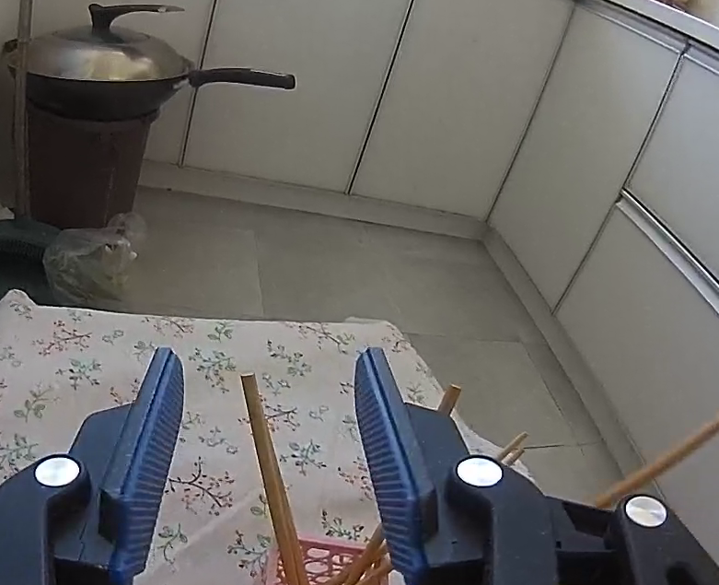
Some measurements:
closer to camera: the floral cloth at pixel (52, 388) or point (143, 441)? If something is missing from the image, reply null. Point (143, 441)
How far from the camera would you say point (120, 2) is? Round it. 37 in
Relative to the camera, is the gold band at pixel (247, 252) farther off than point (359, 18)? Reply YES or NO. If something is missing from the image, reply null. null
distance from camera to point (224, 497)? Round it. 17 in
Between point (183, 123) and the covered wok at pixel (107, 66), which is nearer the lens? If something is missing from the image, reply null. The covered wok at pixel (107, 66)
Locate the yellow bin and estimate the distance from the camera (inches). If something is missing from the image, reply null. null
